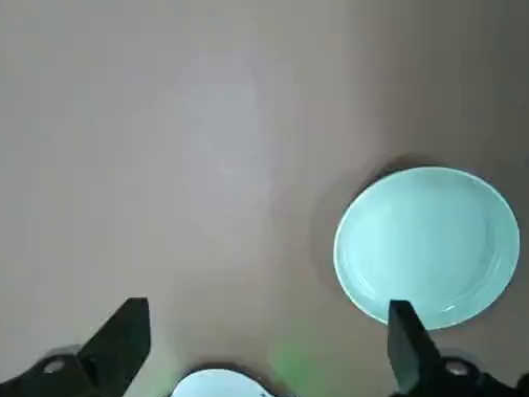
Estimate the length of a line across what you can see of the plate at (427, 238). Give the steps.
True size ≈ 19.5 cm
Edge pixels: (336, 234), (517, 260)
Size in pixels = √((517 - 336)² + (260 - 234)²) = 183 px
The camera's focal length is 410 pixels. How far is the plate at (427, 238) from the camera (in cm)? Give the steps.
Depth = focal length × true size / size in pixels = 410 × 19.5 / 183 = 43.7 cm
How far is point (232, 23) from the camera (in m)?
0.404
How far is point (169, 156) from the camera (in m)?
0.451
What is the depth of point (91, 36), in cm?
41.8
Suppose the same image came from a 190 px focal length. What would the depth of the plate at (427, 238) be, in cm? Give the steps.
Depth = focal length × true size / size in pixels = 190 × 19.5 / 183 = 20.2 cm
